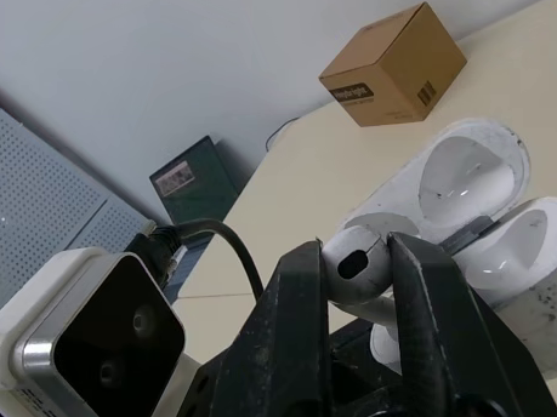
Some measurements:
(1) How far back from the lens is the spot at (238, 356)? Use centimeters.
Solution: 6.8 cm.
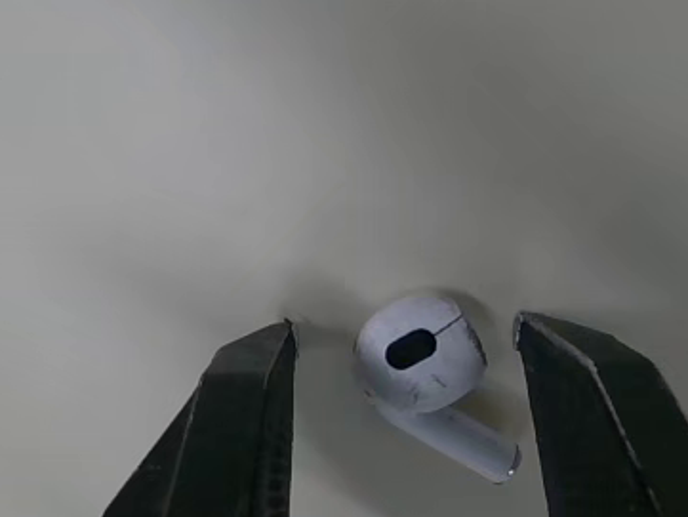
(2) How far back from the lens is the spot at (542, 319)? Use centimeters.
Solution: 9.8 cm.
